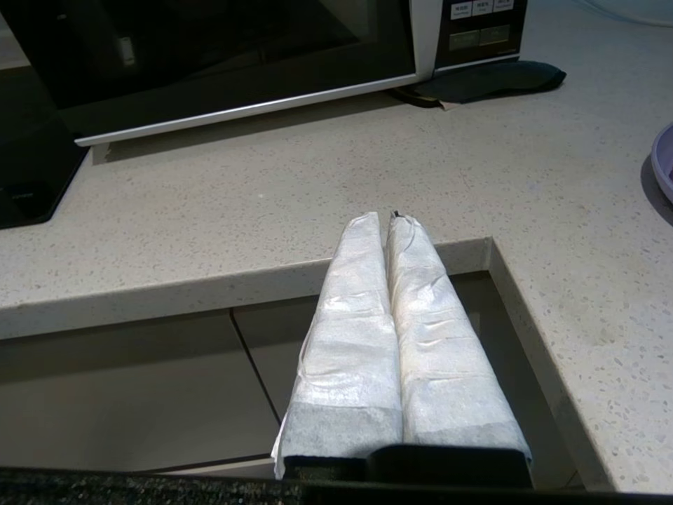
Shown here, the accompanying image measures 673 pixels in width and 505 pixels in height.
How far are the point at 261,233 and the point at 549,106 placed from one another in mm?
322

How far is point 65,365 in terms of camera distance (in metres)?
0.417

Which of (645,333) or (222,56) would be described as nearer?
(645,333)

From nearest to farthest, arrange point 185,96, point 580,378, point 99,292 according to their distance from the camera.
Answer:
point 580,378 → point 99,292 → point 185,96

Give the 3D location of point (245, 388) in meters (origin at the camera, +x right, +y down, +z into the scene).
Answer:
(-0.095, 0.139, 0.466)

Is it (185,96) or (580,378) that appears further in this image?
(185,96)

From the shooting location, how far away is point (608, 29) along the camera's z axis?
577 mm

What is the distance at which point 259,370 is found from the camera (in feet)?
1.470

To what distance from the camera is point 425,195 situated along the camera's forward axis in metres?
0.387

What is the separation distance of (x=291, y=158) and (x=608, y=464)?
14.02 inches

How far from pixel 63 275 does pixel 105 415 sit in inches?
7.23

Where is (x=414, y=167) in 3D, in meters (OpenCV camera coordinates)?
(0.071, -0.079, 0.417)

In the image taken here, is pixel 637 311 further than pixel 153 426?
No

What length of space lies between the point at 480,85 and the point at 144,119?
35.3 cm

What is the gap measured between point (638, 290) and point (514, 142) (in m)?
0.186

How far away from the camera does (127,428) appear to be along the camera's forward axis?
1.646ft

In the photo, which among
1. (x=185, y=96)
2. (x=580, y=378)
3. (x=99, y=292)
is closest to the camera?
(x=580, y=378)

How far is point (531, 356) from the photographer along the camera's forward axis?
11.49 inches

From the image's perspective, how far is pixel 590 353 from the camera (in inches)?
10.58

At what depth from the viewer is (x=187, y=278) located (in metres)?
0.356

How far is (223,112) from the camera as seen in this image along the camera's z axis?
1.522 ft

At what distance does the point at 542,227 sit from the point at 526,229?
1.3 centimetres

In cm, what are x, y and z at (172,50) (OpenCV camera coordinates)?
(-15.5, -19.1, 42.4)
